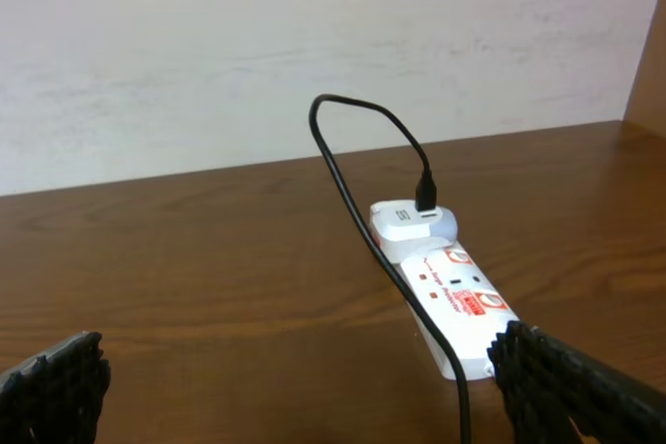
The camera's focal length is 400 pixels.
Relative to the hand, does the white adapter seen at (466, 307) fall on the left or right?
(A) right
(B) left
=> (A)
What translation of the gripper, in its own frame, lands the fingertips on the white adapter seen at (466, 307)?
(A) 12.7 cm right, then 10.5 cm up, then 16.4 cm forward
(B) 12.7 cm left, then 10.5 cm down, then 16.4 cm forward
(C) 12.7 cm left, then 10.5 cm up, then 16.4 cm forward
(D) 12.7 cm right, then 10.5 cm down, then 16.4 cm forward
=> (D)
